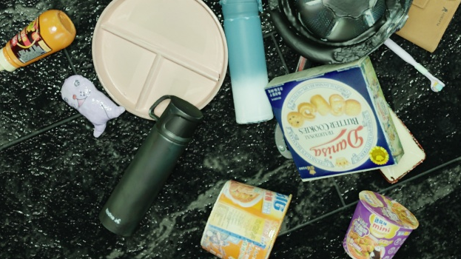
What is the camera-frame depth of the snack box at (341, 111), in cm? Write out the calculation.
Edges: (277, 143), (392, 118)
Actual size across the line of sight ≈ 19.2 cm
Apparent size = √((392 − 277)² + (143 − 118)²) = 118 px
Focal length ≈ 680 px
Depth = focal length × actual size ÷ apparent size = 680 × 19.2 ÷ 118 = 110.6 cm
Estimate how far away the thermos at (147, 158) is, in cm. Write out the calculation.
Edges: (182, 99), (112, 233)
Actual size across the line of sight ≈ 25.2 cm
Apparent size = √((182 − 112)² + (233 − 99)²) = 151 px
Depth = focal length × actual size ÷ apparent size = 680 × 25.2 ÷ 151 = 113.5 cm
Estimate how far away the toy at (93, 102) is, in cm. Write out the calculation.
Edges: (65, 79), (108, 121)
Actual size across the line of sight ≈ 10.1 cm
Apparent size = √((108 − 65)² + (121 − 79)²) = 60 px
Depth = focal length × actual size ÷ apparent size = 680 × 10.1 ÷ 60 = 114.5 cm
